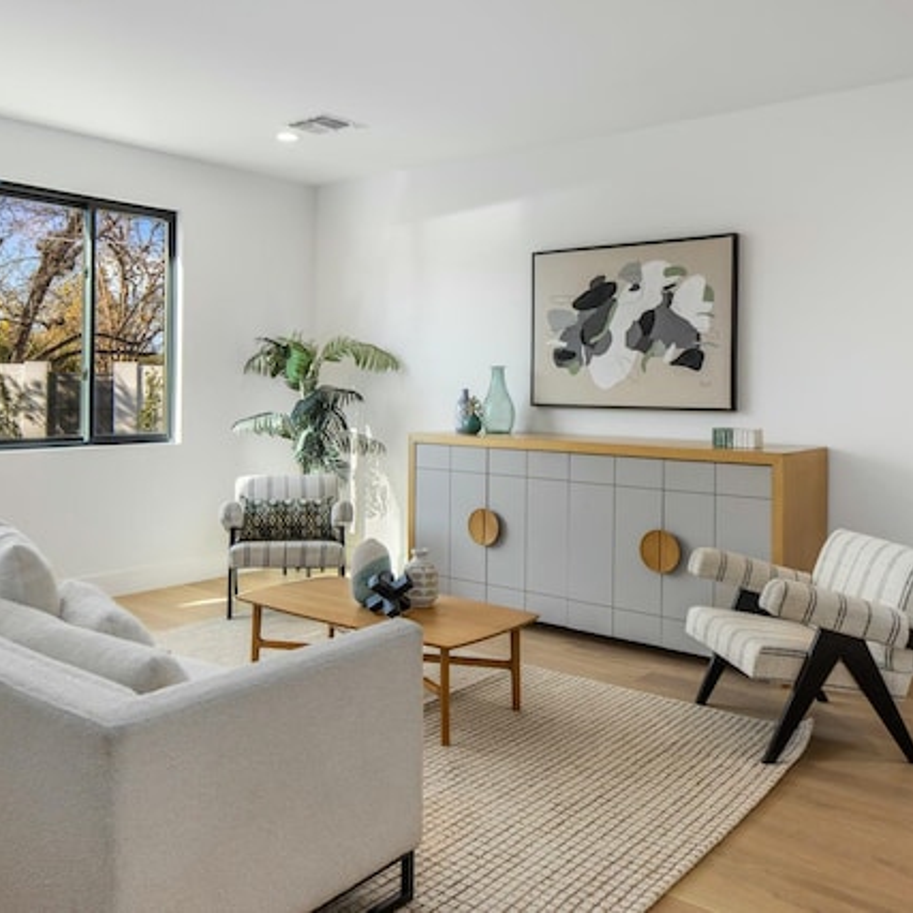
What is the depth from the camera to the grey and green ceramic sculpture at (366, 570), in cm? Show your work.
Opposite edges: (365, 539), (365, 604)
True span across the view ≈ 24.6 cm
Apparent span = 604 - 539 = 65 px
Focal length ≈ 930 px
Depth = focal length × true span / apparent span = 930 × 24.6 / 65 = 352.0 cm
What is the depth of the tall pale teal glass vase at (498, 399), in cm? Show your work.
Opposite edges: (498, 365), (498, 434)
True span across the view ≈ 38.4 cm
Apparent span = 434 - 365 = 69 px
Depth = focal length × true span / apparent span = 930 × 38.4 / 69 = 517.6 cm
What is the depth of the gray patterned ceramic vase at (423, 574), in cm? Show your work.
Opposite edges: (416, 548), (427, 607)
True span across the view ≈ 23.1 cm
Apparent span = √((427 - 416)² + (607 - 548)²) = 60 px
Depth = focal length × true span / apparent span = 930 × 23.1 / 60 = 358.1 cm
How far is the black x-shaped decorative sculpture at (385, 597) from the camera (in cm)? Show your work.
Opposite edges: (364, 598), (410, 597)
True span across the view ≈ 17.0 cm
Apparent span = √((410 - 364)² + (598 - 597)²) = 46 px
Depth = focal length × true span / apparent span = 930 × 17.0 / 46 = 343.7 cm
